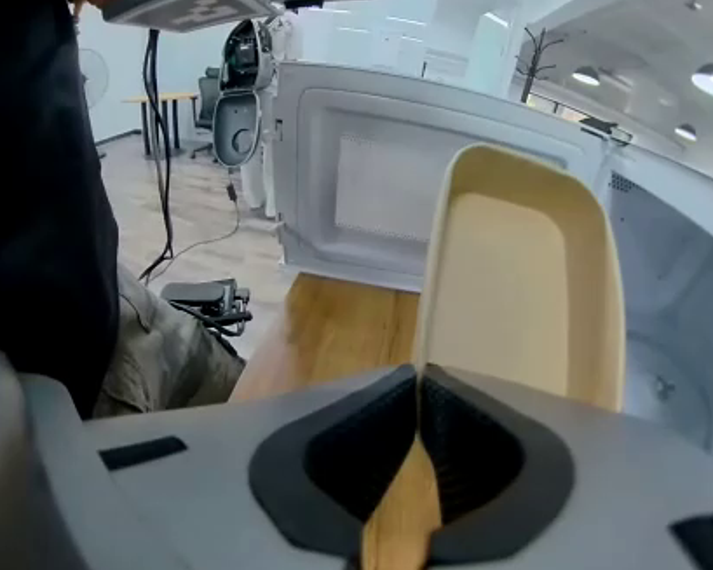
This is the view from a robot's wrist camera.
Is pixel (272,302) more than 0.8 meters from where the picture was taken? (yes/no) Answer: yes
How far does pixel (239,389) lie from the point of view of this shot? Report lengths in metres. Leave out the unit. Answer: 0.26
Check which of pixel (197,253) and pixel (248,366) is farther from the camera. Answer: pixel (197,253)
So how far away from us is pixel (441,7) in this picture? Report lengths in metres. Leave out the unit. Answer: 1.93
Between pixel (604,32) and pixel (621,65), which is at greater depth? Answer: pixel (621,65)
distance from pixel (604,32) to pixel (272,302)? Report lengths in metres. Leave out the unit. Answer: 5.56
